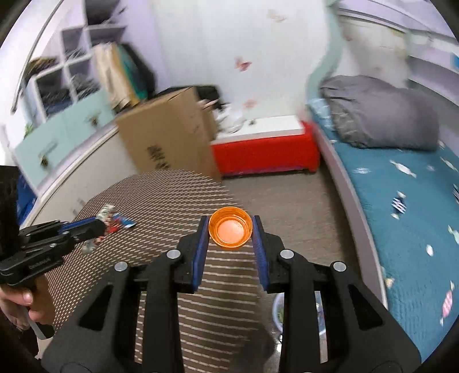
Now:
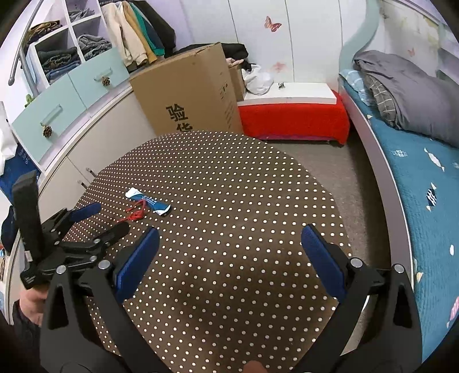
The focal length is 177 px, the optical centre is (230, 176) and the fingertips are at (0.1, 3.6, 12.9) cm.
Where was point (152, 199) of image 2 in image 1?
[124, 217]
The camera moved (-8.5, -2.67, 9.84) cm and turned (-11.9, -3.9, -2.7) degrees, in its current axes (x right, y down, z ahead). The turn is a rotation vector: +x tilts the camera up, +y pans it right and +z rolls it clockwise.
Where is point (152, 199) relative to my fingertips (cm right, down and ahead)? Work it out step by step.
Match in image 1: (124, 217)
Lens distortion: too large to triangulate
Depth by eye ≈ 25.2 cm
Right of the camera ≈ -12.0 cm
Down from the camera ≈ 3.5 cm
From the fingertips = (right, down, depth) - fingertips = (-12.0, 3.5, 25.2) - (0.1, 3.6, 12.9) = (-12.1, -0.1, 12.3) cm
Is that point where the fingertips would close? no
